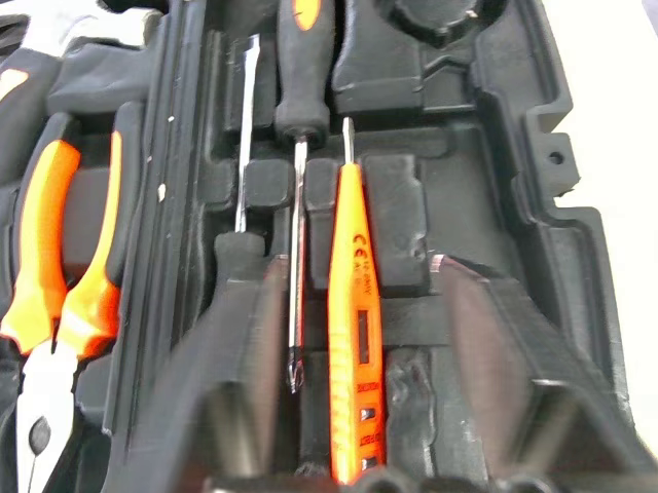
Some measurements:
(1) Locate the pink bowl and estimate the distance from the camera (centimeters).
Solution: not in view
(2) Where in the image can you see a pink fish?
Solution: not found
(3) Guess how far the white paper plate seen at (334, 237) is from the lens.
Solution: no white paper plate in view
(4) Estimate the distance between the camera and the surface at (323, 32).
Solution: 16.8 cm
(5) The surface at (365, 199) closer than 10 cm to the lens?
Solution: no
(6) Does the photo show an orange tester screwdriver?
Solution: yes
